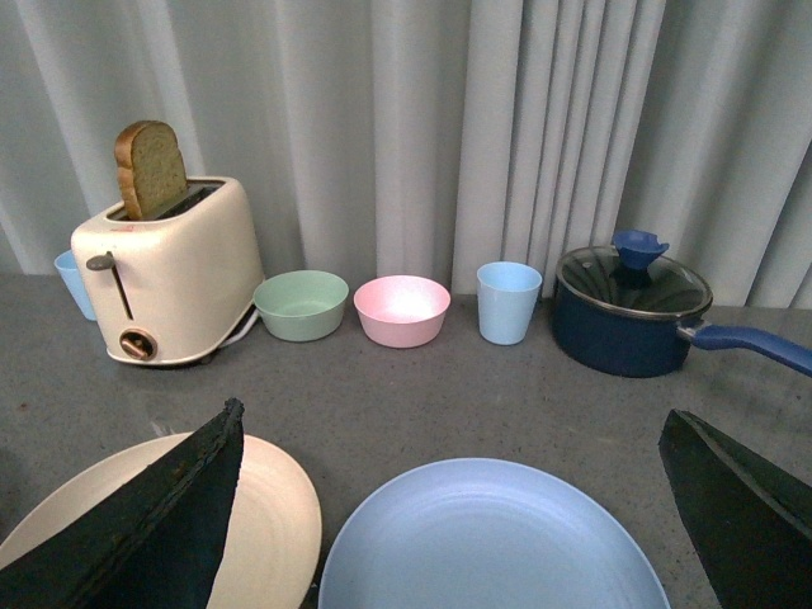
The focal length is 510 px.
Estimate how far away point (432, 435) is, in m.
0.488
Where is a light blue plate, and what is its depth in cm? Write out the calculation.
Position in the image: (489, 539)
Edge pixels: (339, 533), (628, 533)
Apparent span = 628 - 339 = 289 px
Physical span: about 21.0 cm
Depth = focal length * physical span / apparent span = 510 * 21.0 / 289 = 37.1 cm
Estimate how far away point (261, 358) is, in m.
0.593
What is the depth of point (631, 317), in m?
0.526
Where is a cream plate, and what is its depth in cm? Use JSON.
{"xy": [273, 509], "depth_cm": 39.6}
